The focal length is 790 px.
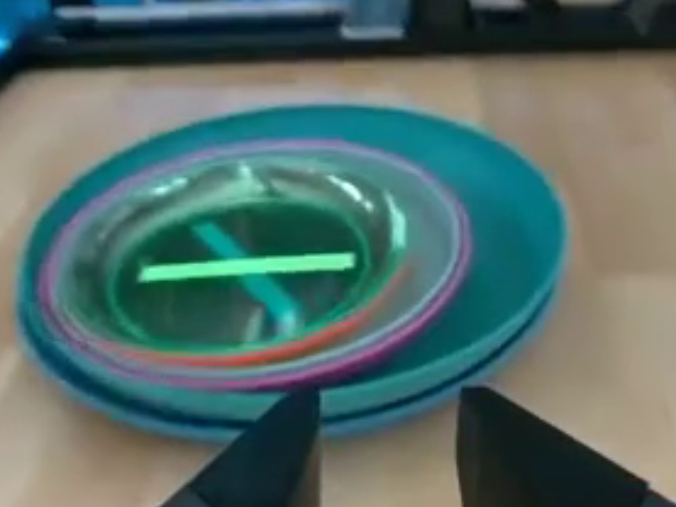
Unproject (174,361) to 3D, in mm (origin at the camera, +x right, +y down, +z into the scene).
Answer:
(-63, 41, 299)

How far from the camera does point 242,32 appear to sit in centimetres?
66.1

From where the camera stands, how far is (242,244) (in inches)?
15.15

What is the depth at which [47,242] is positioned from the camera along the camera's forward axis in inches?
14.69

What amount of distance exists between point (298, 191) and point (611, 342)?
16.9 cm

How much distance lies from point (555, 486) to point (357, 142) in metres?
0.38

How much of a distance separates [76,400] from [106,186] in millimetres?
129

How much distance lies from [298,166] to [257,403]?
0.17 m

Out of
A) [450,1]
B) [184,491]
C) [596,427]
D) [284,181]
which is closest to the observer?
[184,491]

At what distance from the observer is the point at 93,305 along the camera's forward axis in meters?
0.34

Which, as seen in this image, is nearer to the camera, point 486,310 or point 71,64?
point 486,310

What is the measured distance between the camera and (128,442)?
0.31 m

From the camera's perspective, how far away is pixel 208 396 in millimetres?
289

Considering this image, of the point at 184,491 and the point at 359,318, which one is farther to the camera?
the point at 359,318

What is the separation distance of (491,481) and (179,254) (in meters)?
0.31

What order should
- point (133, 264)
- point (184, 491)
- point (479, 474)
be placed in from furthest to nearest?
point (133, 264)
point (479, 474)
point (184, 491)

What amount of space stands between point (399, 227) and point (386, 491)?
136mm

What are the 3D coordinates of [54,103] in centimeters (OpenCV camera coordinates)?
(-21.6, -11.4, 59.7)

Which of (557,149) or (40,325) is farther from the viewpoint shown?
(557,149)

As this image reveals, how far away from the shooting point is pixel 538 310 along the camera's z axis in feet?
1.05

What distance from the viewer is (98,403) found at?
30.2cm

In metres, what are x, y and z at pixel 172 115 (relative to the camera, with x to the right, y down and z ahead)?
(-0.120, -0.099, 0.569)

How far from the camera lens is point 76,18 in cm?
72.3
